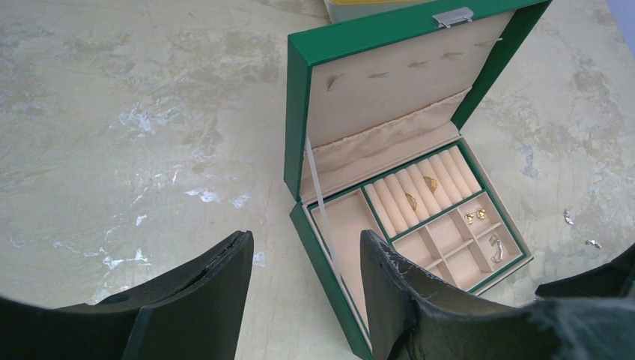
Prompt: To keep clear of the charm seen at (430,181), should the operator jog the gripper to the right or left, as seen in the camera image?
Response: left

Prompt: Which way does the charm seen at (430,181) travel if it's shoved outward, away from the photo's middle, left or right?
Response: right

